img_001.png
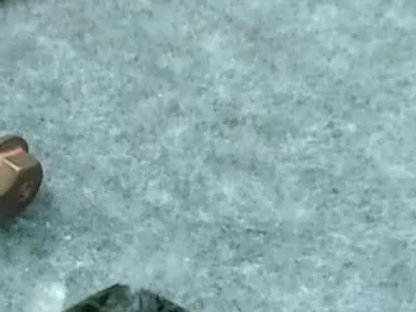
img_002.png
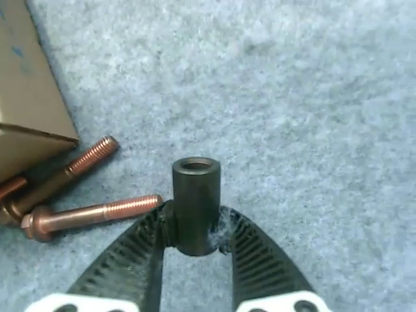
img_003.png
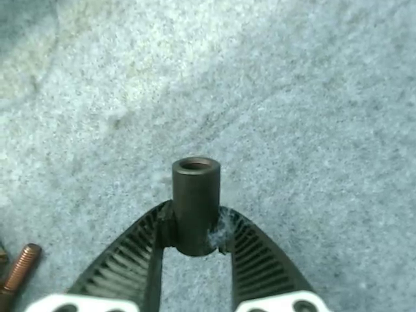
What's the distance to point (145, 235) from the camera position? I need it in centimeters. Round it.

~10 cm

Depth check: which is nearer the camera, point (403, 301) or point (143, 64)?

Point (403, 301)

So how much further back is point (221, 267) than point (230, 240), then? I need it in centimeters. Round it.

~5 cm

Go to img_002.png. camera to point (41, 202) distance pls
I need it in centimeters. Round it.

~16 cm

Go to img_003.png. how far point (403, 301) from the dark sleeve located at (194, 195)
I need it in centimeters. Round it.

~11 cm

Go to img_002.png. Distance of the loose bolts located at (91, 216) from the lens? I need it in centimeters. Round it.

~16 cm

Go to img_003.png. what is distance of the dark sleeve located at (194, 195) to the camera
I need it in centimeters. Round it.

~10 cm

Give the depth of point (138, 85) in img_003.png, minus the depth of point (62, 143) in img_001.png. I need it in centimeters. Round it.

3 cm

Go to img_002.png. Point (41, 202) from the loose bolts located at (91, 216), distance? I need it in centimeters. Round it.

~3 cm

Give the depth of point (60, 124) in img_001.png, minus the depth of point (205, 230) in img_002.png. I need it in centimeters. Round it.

4 cm

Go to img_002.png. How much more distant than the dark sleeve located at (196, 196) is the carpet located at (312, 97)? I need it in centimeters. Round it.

~5 cm

